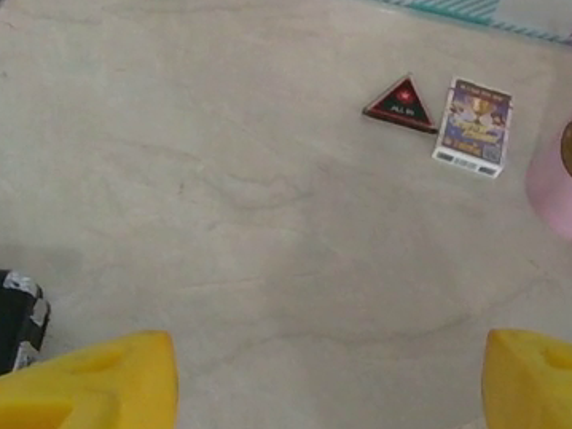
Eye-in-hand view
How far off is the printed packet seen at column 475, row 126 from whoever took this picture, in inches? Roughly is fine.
22 inches, roughly.
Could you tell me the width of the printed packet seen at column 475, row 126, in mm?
Something like 59 millimetres.
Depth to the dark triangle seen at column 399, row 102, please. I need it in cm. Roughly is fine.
57 centimetres from the camera.
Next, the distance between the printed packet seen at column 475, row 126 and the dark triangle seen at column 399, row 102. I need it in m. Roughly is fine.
~0.07 metres
